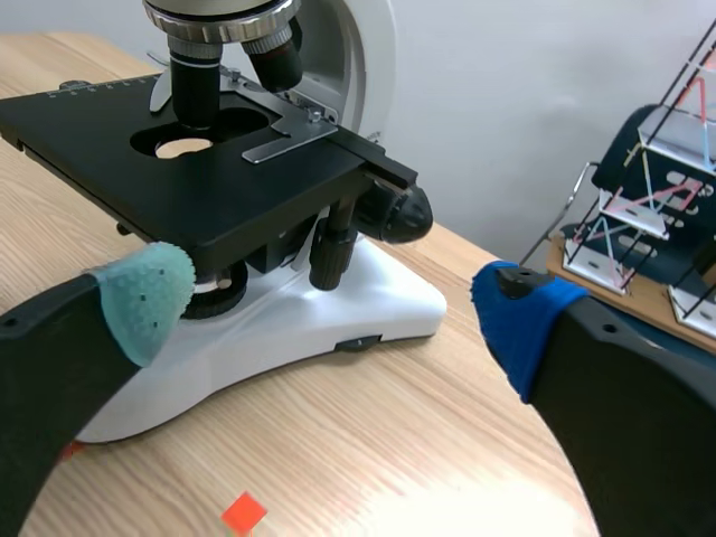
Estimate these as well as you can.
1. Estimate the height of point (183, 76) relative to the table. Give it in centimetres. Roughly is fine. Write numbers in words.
Twenty-two centimetres.
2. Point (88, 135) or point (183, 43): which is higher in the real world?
Point (183, 43).
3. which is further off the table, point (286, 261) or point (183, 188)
Point (183, 188).
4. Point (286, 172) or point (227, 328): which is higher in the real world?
Point (286, 172).
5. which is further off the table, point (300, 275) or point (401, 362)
Point (300, 275).
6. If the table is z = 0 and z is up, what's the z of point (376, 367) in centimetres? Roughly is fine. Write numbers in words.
Zero centimetres.
